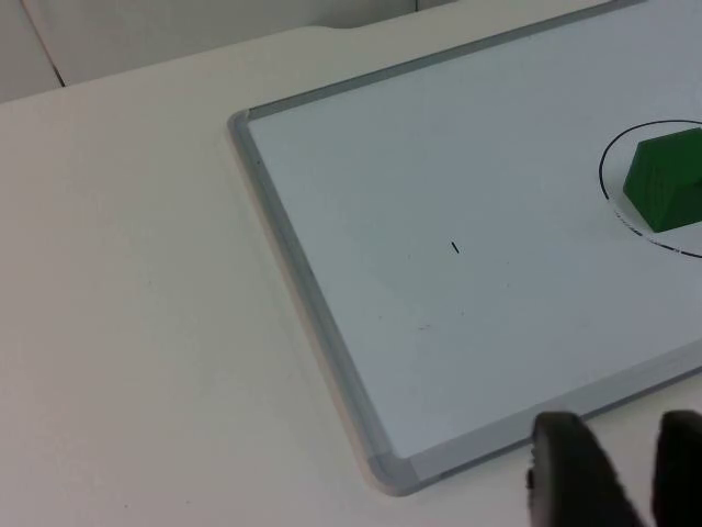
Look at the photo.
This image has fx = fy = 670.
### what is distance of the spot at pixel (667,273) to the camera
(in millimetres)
Looks like 470 mm.

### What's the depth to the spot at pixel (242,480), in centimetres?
It's roughly 40.0 cm from the lens.

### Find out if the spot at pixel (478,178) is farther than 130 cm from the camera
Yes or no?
No

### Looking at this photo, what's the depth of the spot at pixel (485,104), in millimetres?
608 mm or so.

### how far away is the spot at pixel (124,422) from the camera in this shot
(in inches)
Roughly 17.0 in.

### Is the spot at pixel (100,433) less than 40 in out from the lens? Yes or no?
Yes

